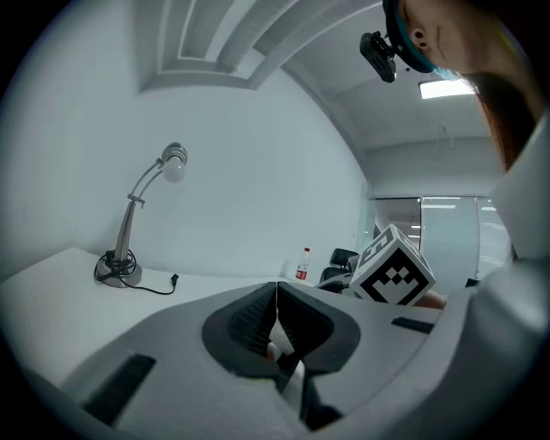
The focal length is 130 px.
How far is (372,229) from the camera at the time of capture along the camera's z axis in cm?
205.0

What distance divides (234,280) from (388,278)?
61.2 centimetres

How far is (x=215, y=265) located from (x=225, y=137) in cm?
62.1

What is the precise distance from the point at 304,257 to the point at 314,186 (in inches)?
21.97

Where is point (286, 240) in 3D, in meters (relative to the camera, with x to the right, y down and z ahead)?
(0.071, 0.135, 0.832)

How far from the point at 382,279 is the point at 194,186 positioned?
0.63 metres

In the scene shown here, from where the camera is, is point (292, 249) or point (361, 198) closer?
point (292, 249)

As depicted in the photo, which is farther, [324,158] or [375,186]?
[375,186]

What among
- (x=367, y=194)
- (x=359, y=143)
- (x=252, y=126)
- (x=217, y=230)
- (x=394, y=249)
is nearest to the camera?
(x=394, y=249)

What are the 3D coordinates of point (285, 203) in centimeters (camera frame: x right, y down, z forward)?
(6.4, -10.2, 81.4)

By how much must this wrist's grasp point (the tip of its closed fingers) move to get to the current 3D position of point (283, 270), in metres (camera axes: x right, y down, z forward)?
(0.042, 0.284, 0.714)

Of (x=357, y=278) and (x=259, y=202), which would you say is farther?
(x=259, y=202)

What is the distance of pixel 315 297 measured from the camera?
0.07 m

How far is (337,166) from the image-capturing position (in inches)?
49.47

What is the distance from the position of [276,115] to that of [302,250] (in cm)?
97.3

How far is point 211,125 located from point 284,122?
20.45 inches

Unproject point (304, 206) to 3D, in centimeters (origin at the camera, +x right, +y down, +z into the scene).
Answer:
(21.1, -9.2, 92.9)

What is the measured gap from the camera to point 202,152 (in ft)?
1.64

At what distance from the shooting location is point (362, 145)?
7.511 ft

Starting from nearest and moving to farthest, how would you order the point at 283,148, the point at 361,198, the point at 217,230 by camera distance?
the point at 217,230
the point at 283,148
the point at 361,198

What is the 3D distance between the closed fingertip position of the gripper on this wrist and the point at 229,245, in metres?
0.55

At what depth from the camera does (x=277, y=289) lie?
3.92 inches

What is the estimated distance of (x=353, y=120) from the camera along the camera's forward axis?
1893 millimetres

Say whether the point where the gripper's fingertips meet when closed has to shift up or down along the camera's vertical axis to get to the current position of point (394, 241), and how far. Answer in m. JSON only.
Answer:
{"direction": "up", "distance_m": 0.033}

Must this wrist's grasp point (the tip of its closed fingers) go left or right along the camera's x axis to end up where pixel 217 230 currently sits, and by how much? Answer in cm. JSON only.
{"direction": "left", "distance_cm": 27.3}

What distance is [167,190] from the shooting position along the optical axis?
427mm

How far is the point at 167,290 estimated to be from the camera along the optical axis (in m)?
0.30
